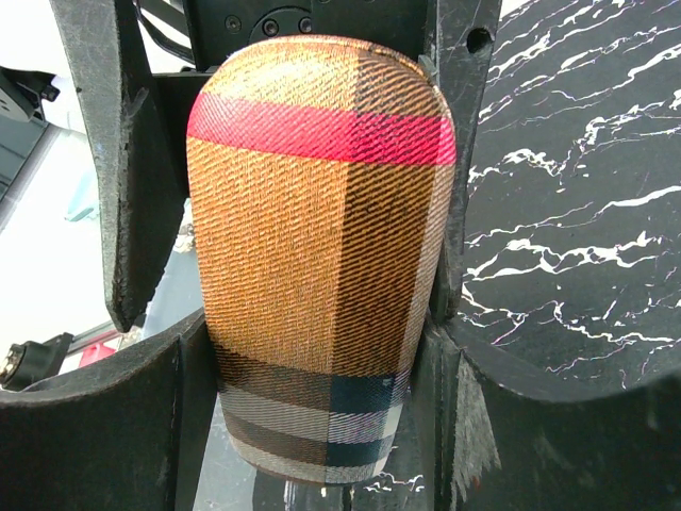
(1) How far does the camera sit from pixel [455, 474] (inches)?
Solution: 3.5 inches
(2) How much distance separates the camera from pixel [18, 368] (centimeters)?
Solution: 82.6 centimeters
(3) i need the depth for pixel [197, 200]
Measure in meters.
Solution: 0.096 meters
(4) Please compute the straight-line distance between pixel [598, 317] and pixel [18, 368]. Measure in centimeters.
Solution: 99.9 centimeters
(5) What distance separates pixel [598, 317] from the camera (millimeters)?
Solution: 318 millimeters
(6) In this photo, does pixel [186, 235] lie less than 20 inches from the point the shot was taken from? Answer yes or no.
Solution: no
